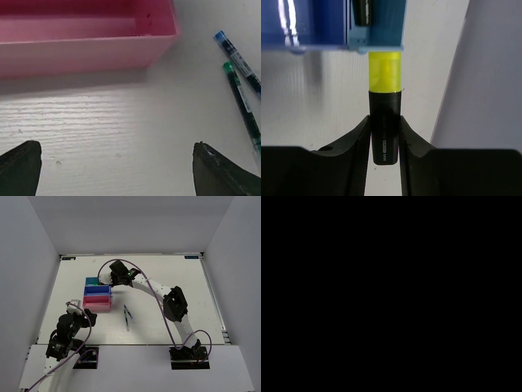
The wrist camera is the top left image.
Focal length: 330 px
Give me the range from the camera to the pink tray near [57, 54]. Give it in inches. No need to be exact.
Somewhere near 10 in.
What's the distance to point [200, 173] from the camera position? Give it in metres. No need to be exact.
0.13 m or so.
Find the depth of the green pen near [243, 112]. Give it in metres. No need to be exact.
Estimated at 0.35 m.
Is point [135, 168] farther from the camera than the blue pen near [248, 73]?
no
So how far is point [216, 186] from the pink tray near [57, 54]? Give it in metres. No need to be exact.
They're about 0.19 m apart.
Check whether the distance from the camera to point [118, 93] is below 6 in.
no
